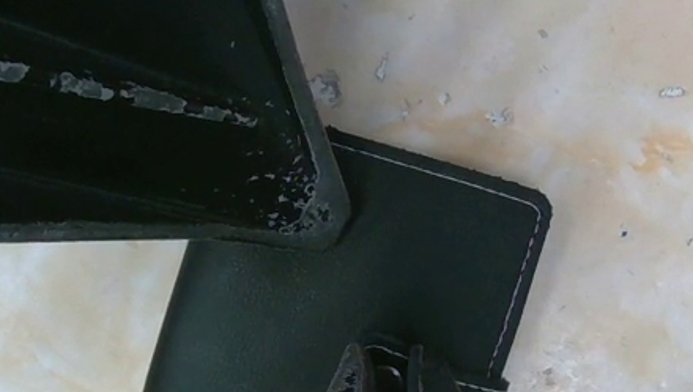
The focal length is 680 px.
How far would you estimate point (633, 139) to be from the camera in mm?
163

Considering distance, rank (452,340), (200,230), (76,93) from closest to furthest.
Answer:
(76,93) → (200,230) → (452,340)

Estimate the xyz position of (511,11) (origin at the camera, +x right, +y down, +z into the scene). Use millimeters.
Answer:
(40, -45, 167)

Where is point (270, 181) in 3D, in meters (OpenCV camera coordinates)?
(-0.013, -0.002, 0.126)

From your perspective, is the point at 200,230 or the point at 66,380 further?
the point at 66,380

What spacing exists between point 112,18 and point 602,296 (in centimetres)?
12.4

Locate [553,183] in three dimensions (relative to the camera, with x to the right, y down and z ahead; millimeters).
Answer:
(51, -3, 164)

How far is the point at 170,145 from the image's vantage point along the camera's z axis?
0.112 m

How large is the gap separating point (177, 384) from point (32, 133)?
0.083 m

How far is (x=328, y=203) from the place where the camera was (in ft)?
0.447

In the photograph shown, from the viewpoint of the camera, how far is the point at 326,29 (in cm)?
17.1

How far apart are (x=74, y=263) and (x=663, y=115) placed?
0.489 feet

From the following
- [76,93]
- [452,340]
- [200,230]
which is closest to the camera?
[76,93]

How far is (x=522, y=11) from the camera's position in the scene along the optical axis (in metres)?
0.167

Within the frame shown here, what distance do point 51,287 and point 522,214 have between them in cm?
11.6

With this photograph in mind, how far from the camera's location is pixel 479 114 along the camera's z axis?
16.7 centimetres

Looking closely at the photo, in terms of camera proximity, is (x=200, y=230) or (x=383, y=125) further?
(x=383, y=125)

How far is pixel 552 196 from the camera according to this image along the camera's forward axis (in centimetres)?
16.4

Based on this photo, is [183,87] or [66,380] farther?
[66,380]

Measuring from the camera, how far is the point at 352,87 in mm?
170

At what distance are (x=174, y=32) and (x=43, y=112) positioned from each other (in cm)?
2.1

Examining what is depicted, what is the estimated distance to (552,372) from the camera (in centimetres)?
16.2
